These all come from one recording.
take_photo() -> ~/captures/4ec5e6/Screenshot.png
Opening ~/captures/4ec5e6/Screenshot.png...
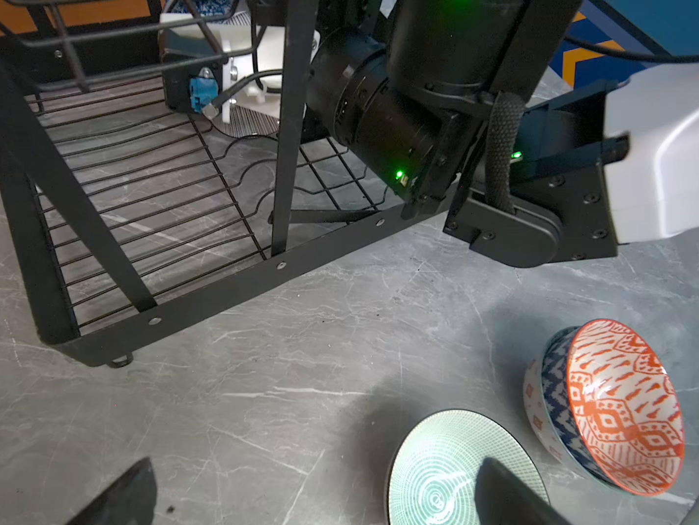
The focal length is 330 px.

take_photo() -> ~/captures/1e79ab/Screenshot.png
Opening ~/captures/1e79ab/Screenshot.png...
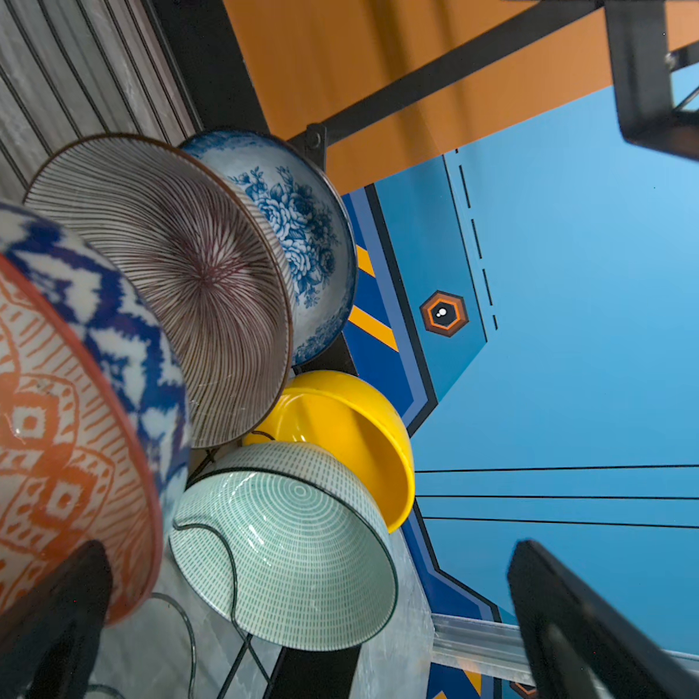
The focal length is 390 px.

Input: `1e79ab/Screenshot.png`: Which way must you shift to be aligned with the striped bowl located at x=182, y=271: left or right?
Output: left
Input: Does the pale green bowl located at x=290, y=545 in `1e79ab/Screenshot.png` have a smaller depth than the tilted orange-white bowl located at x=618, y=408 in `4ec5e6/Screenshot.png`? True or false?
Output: True.
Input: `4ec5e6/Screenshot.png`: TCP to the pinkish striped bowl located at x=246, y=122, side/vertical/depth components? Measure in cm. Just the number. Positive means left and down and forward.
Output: (6.9, -7.8, 32.3)
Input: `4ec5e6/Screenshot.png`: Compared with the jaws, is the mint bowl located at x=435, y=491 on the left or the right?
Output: right
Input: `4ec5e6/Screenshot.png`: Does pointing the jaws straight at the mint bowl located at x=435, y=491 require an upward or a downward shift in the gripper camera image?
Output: down
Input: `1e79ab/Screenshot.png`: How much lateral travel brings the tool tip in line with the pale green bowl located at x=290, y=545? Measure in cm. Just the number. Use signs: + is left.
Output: 1.3
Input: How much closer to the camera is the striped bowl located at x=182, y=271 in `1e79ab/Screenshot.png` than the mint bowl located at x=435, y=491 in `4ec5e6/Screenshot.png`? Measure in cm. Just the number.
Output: 6.0
